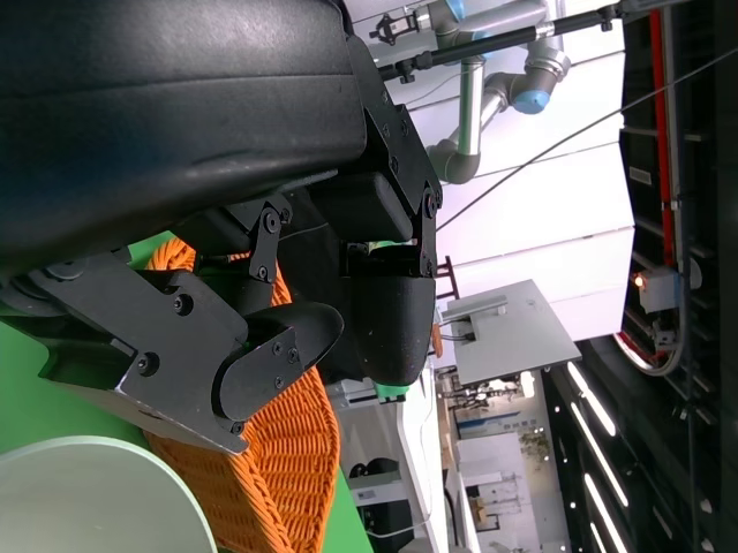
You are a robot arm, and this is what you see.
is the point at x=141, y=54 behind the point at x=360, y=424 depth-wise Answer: no
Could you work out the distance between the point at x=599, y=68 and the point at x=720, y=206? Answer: 9.4 ft
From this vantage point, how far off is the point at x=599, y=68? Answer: 5.9 ft
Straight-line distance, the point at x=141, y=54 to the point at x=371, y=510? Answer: 6.1 ft
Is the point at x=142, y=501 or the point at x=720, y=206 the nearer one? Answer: the point at x=142, y=501
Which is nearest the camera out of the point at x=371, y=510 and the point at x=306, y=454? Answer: the point at x=306, y=454
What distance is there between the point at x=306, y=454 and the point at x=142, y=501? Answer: 0.9 ft
